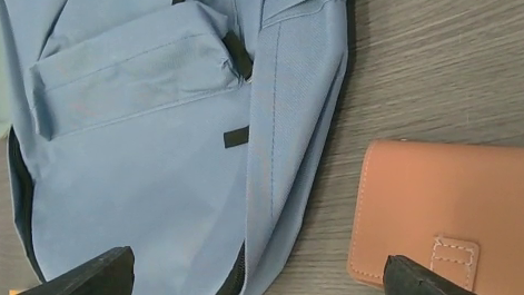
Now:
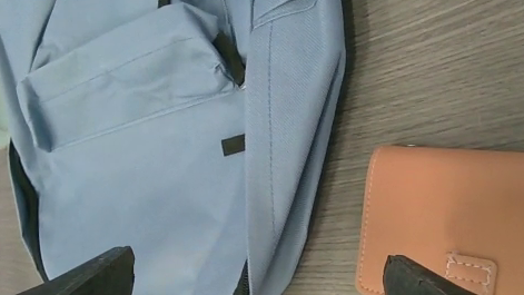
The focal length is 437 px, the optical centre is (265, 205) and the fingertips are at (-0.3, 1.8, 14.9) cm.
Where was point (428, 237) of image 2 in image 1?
[417, 223]
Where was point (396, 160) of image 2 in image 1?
[390, 154]
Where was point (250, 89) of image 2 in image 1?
[257, 83]
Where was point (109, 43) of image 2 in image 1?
[121, 36]
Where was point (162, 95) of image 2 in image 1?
[169, 88]
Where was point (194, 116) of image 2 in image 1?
[198, 109]
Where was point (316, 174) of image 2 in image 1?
[313, 167]
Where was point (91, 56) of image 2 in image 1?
[102, 47]
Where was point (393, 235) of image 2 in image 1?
[384, 222]
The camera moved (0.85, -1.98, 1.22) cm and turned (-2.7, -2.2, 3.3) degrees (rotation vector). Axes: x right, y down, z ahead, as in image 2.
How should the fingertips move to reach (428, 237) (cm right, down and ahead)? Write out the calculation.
Same point in image 1: (417, 223)
Lens distortion: small
With the camera's turn undone = (417, 223) rotated by (2.7, 2.2, -3.3) degrees = (436, 193)
Shift in y = 193 − 237 = -44 px
Pixels from centre = 193 − 205 = -12 px
Depth = (focal length × move down − pixels from centre × move ahead) ÷ shift = (437 × (-1.98) − (-12) × 1.22) ÷ (-44) = (-865.26 − (-14.64)) ÷ (-44) = -850.62 ÷ (-44) = 19.3 cm
Right of the camera = (x − centre x) × depth ÷ focal length = (428 − 265) × 19.3 ÷ 437 = 7.2 cm
Down from the camera = (y − centre y) × depth ÷ focal length = (237 − 205) × 19.3 ÷ 437 = 1.4 cm
Offset = (right, down, depth) − fingertips = (7.2, 1.4, 19.3) − (-0.3, 1.8, 14.9) = (7.5, -0.4, 4.4) cm
Between the fingers? no
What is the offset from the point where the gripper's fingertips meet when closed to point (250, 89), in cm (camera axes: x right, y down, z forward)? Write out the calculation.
Same point in image 1: (257, 83)
Lens distortion: small
With the camera's turn undone = (257, 83) rotated by (2.7, 2.2, -3.3) degrees = (266, 61)
Shift in y = 61 − 89 = -28 px
Pixels from centre = 61 − 205 = -144 px
Depth = (focal length × move down − pixels from centre × move ahead) ÷ shift = (437 × (-1.98) − (-144) × 1.22) ÷ (-28) = (-865.26 − (-175.68)) ÷ (-28) = -689.58 ÷ (-28) = 24.6 cm
Right of the camera = (x − centre x) × depth ÷ focal length = (250 − 265) × 24.6 ÷ 437 = -0.8 cm
Down from the camera = (y − centre y) × depth ÷ focal length = (89 − 205) × 24.6 ÷ 437 = -6.5 cm
Offset = (right, down, depth) − fingertips = (-0.8, -6.5, 24.6) − (-0.3, 1.8, 14.9) = (-0.5, -8.3, 9.7) cm
Between the fingers? no
